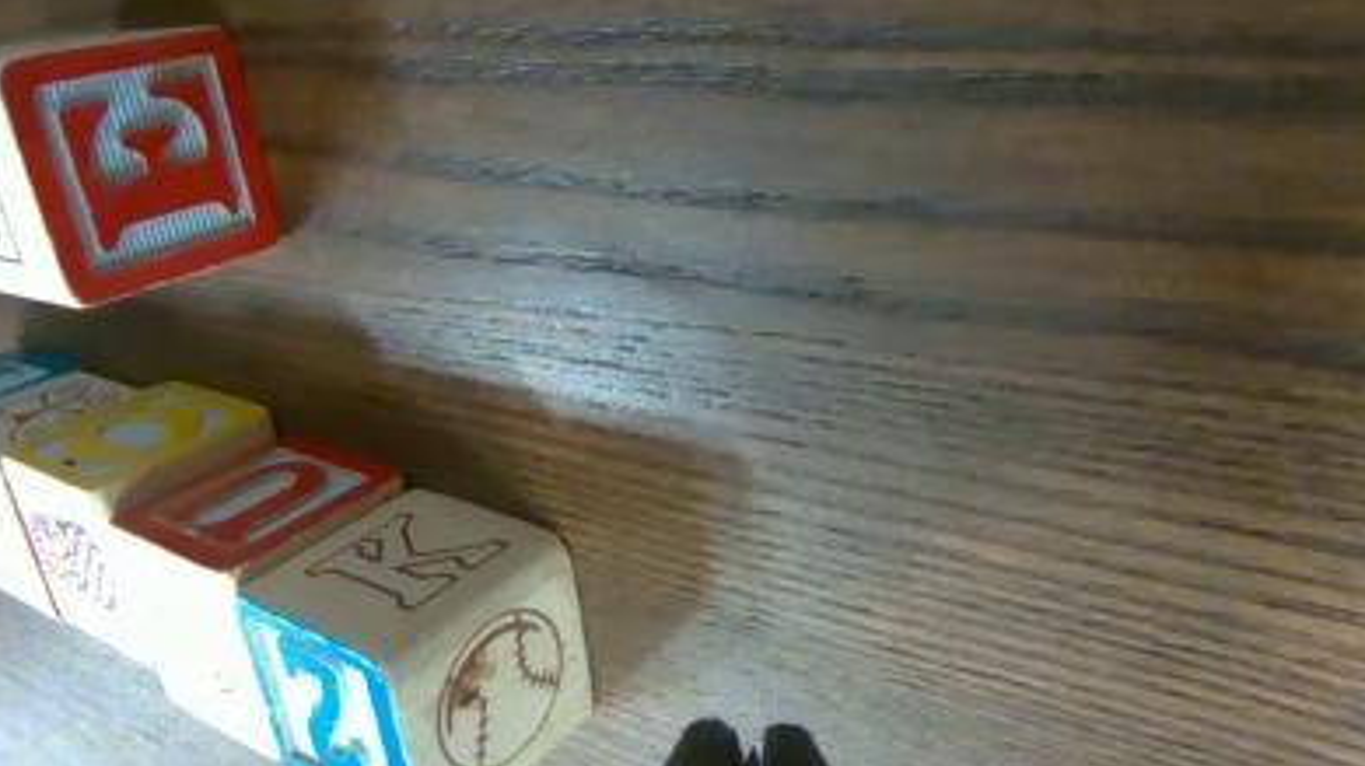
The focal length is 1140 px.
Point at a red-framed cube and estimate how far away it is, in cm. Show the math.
Location: (92, 166)
Opposite edges: (59, 44), (122, 295)
Size in the image = sqrt((122 - 59)**2 + (295 - 44)**2) = 259 px
Physical size ~ 3.0 cm
Distance = focal length * physical size / size in the image = 1140 * 3.0 / 259 = 13.2 cm
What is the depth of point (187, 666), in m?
0.156
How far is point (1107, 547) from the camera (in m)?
0.102
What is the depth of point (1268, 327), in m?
0.086
